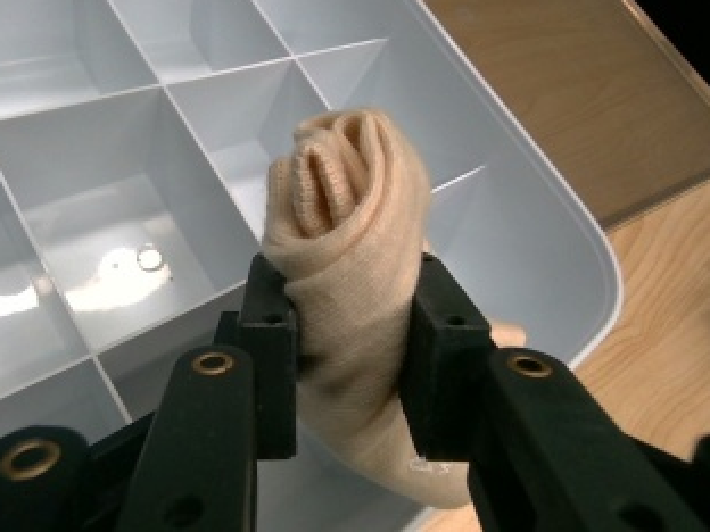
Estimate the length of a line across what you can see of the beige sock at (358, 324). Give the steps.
True size ≈ 7.3 cm
Edges: (333, 115), (378, 481)
Apparent size = √((378 − 333)² + (481 − 115)²) = 369 px
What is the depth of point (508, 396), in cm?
6.3
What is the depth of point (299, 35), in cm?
27.5
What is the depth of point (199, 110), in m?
0.200
